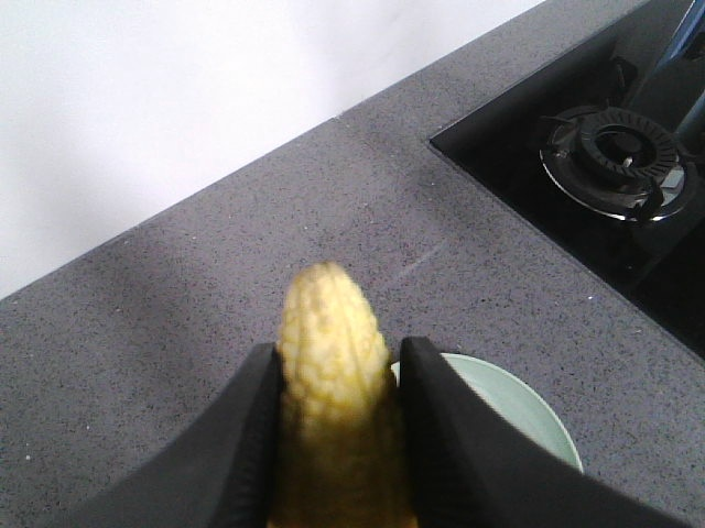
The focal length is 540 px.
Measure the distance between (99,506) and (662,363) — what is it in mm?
549

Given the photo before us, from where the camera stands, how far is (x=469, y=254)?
0.56 metres

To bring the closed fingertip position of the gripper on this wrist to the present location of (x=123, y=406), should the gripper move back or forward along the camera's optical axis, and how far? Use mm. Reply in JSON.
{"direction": "forward", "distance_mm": 338}

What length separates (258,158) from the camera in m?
0.62

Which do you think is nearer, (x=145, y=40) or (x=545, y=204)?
(x=145, y=40)

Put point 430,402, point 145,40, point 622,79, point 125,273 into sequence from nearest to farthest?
point 430,402 < point 145,40 < point 125,273 < point 622,79

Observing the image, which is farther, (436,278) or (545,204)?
(545,204)

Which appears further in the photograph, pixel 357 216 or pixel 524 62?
pixel 524 62

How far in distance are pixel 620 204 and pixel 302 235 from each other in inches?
13.41

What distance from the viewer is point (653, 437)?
0.46 meters

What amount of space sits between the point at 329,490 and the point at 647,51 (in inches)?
33.50

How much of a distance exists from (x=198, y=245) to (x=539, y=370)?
1.131 feet

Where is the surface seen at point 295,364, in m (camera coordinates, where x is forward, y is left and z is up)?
(0.108, 0.009, -0.025)

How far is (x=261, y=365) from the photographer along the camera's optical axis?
0.338ft

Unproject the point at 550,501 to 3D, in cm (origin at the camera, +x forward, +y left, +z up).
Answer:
(6.3, -2.4, -3.0)

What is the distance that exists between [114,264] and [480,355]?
1.178 ft

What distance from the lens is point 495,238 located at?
575 mm

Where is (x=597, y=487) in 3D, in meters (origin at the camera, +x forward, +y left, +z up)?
(0.067, -0.031, -0.030)

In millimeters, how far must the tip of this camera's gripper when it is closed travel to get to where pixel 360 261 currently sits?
432

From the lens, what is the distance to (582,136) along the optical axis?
0.61m

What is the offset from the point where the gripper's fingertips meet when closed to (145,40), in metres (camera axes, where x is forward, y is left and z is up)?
(0.318, 0.155, 0.189)

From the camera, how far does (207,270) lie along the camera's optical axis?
0.54 metres

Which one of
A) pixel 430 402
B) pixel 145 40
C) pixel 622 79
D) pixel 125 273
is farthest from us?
pixel 622 79

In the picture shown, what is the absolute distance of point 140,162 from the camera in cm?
51.4

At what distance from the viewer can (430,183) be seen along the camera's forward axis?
61.5cm

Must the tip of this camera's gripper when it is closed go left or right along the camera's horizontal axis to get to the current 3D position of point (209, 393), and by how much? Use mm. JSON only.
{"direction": "left", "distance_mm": 112}

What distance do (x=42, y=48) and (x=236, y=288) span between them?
25.3 cm
